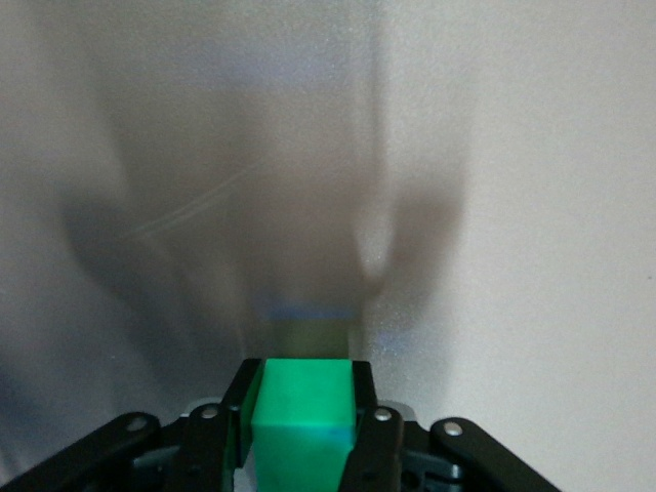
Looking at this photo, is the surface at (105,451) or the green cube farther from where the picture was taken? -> green cube
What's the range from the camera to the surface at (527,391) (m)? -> 0.169
